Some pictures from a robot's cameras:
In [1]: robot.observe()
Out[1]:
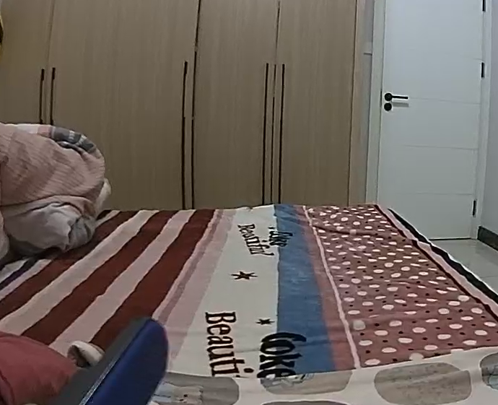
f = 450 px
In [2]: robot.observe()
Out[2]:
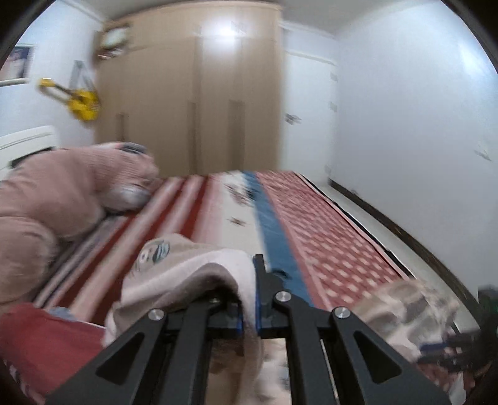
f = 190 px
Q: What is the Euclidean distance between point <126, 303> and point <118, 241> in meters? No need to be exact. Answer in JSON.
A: {"value_m": 0.6}
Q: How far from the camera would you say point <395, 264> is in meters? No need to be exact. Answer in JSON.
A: {"value_m": 0.4}
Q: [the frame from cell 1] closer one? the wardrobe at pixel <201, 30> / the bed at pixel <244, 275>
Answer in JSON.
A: {"value": "bed"}
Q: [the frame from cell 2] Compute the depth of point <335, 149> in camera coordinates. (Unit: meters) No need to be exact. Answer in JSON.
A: {"value_m": 2.6}
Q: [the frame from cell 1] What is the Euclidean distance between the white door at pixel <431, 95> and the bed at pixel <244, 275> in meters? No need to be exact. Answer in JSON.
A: {"value_m": 2.4}
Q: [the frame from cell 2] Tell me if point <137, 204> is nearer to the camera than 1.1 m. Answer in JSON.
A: {"value": true}
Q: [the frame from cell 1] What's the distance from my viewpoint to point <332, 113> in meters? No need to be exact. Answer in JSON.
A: {"value_m": 2.2}
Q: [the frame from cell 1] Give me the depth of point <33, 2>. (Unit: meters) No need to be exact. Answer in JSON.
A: {"value_m": 2.2}
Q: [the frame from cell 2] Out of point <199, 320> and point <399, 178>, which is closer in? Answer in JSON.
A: {"value": "point <199, 320>"}
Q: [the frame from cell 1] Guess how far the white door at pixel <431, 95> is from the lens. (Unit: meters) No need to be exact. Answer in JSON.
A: {"value_m": 2.7}
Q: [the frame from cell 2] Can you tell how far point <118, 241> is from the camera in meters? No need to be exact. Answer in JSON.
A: {"value_m": 0.6}
